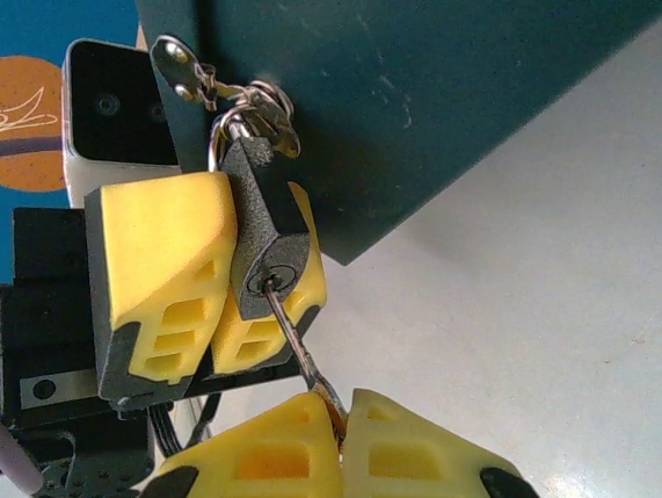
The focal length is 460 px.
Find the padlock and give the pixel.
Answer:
[268, 236]

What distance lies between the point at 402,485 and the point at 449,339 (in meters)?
0.158

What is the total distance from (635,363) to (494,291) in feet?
0.199

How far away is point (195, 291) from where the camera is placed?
0.102 m

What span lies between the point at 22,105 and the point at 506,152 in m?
0.586

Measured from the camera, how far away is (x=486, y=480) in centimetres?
6.1

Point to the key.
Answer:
[298, 344]

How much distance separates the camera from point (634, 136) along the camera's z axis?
0.477ft

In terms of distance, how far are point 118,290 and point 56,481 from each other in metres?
0.206

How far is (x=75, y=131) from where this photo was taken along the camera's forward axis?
0.158 m

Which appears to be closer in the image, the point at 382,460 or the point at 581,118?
the point at 382,460

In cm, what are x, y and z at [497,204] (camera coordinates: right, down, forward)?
(7.1, -1.9, 19.3)

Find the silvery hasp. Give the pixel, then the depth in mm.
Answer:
(184,62), 106 mm

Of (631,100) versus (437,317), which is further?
(437,317)

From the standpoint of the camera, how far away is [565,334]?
0.160 meters

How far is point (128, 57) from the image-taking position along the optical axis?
0.168 m

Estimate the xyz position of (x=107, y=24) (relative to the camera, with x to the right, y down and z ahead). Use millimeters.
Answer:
(-275, -275, 558)

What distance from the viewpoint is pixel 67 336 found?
14.2 cm

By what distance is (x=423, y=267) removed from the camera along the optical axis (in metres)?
0.233

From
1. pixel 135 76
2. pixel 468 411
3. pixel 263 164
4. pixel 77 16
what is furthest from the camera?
pixel 77 16
